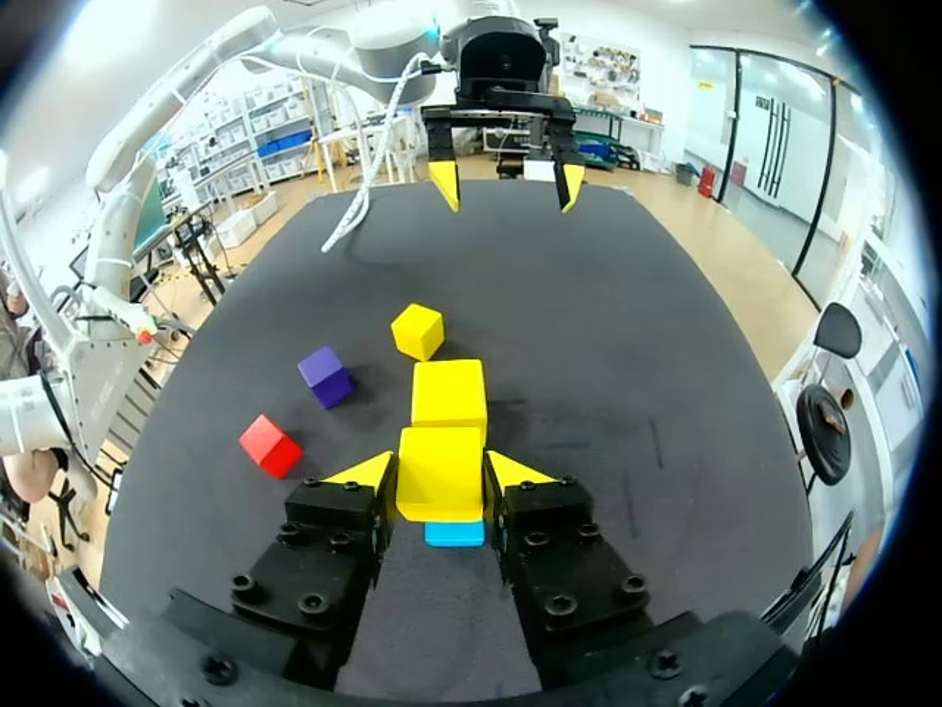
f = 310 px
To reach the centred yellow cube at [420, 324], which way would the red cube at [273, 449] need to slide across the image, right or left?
right
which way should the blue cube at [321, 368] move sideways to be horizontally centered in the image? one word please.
right
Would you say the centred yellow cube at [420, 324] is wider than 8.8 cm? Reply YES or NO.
NO
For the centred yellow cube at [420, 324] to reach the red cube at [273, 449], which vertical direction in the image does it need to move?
down
